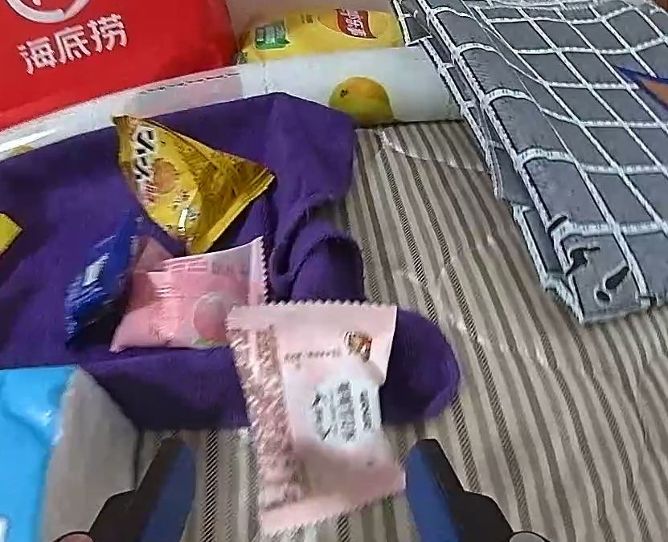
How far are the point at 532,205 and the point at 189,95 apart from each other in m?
0.227

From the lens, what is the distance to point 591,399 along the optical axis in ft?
0.591

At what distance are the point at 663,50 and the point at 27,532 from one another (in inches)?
19.16

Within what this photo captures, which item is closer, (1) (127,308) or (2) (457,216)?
(1) (127,308)

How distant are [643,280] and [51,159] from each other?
365 mm

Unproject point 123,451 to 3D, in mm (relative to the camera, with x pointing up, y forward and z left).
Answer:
(-66, 162, 78)

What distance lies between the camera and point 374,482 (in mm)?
152

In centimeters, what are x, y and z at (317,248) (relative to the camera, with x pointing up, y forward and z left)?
(0.9, 19.4, 0.7)

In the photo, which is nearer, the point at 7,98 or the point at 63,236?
the point at 63,236

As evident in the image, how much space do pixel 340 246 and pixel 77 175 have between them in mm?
217

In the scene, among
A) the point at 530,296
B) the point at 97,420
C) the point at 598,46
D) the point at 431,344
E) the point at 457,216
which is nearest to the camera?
the point at 97,420

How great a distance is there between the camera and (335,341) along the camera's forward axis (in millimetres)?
158

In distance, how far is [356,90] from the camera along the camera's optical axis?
0.318m

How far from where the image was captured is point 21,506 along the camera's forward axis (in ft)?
0.334

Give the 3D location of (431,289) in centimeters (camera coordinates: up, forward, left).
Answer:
(-0.8, 23.2, -4.6)

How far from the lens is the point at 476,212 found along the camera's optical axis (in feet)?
0.892

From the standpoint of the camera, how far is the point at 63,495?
0.374ft

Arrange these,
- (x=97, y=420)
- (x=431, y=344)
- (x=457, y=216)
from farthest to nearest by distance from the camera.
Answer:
(x=457, y=216), (x=431, y=344), (x=97, y=420)

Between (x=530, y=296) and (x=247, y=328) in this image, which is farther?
(x=530, y=296)

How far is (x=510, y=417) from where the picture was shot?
178mm

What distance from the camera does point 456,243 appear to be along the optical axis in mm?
253

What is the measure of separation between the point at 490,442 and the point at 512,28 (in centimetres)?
31.2

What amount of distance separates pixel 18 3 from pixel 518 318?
40.2 centimetres
